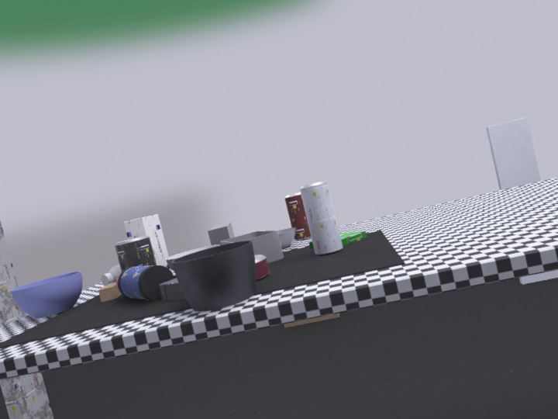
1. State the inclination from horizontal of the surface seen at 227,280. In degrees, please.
80
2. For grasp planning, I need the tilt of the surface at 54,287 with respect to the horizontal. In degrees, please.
85
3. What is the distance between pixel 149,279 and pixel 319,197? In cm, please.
33.2
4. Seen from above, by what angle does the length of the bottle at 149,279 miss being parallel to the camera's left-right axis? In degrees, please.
50
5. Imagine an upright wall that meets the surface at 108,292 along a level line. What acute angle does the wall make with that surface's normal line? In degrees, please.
89
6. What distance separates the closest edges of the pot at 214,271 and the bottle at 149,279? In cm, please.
11.7
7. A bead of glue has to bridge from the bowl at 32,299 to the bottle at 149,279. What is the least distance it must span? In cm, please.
9.7
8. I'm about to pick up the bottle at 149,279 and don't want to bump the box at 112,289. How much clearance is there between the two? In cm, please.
1.9
